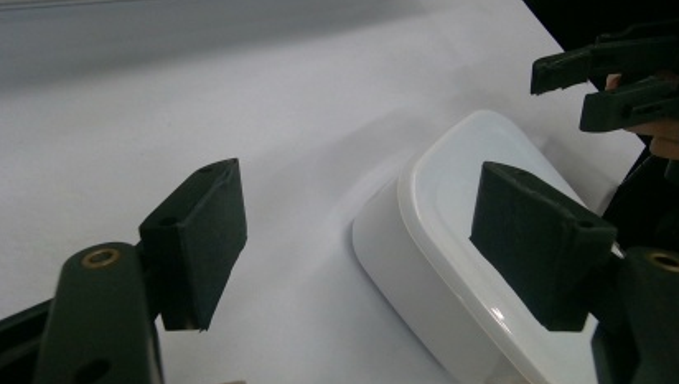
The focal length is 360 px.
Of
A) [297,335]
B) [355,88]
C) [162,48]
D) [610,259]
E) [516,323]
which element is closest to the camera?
[610,259]

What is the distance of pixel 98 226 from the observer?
0.146 metres

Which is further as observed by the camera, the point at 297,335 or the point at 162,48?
the point at 162,48

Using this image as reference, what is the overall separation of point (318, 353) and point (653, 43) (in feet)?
0.934

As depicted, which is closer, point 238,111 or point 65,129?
point 65,129

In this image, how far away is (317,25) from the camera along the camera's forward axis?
0.266 meters

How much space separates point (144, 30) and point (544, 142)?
0.356 m

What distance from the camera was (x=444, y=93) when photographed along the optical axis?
0.309m

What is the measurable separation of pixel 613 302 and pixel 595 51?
24.3cm

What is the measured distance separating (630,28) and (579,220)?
0.888 ft

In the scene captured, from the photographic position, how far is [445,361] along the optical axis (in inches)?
7.28

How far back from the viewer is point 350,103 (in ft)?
0.813

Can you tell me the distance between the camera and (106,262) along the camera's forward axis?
68mm

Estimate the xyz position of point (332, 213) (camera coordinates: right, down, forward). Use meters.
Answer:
(-0.004, 0.012, 0.203)

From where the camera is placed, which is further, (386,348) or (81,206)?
(386,348)

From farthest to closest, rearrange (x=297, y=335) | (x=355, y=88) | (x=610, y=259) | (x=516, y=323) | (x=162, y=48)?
(x=355, y=88) → (x=162, y=48) → (x=297, y=335) → (x=516, y=323) → (x=610, y=259)

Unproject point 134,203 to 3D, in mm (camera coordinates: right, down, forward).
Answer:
(-90, 5, 156)

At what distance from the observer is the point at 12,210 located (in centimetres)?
13.5

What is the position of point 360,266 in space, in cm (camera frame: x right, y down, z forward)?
(1.1, 4.1, 19.7)

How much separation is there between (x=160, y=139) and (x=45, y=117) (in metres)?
0.046

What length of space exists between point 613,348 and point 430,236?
0.076m

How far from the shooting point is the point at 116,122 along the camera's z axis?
167 mm

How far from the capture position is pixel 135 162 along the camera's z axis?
164 mm
